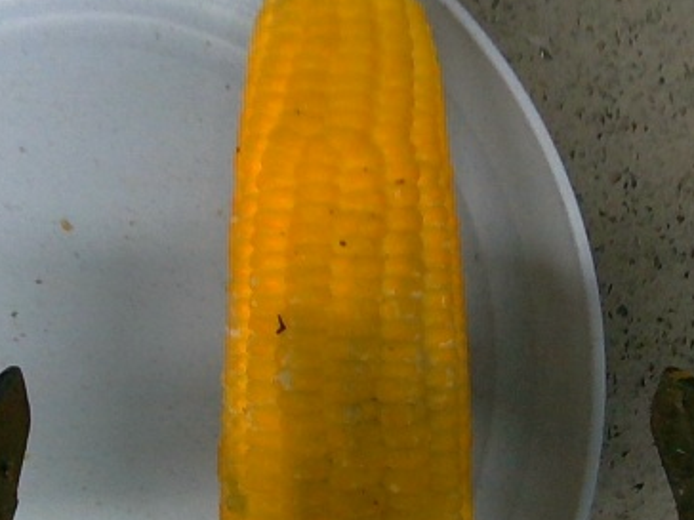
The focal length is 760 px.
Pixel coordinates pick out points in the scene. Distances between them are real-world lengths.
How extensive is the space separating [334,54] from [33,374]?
9.8cm

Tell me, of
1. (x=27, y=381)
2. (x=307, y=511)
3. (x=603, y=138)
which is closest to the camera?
(x=307, y=511)

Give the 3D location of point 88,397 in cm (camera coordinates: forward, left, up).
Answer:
(16.9, 5.9, -3.1)

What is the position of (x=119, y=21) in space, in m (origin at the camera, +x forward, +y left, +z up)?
(0.173, 0.054, 0.057)

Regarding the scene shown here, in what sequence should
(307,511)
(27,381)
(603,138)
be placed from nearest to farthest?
(307,511) → (27,381) → (603,138)

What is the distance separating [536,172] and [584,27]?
0.06 meters

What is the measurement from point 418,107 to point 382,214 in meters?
0.02

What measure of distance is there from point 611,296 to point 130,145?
12.3cm

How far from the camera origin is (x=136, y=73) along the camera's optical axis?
0.17 meters

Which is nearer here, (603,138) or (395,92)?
(395,92)

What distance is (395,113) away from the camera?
138mm

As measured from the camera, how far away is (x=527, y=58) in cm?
19.7

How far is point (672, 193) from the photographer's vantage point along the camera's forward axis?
200mm

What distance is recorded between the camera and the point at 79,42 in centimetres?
17.2

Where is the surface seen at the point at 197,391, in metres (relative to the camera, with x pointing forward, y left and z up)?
(0.172, 0.034, -0.030)

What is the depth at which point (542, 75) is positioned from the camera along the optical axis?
19.8 centimetres

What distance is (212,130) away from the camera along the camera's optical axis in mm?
176

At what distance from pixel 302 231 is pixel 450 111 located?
56 millimetres

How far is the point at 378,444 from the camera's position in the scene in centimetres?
13.0

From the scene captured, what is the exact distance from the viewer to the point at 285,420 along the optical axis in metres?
0.13

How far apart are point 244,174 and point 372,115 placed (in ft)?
0.09

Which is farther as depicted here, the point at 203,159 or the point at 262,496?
the point at 203,159

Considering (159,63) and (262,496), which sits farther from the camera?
(159,63)
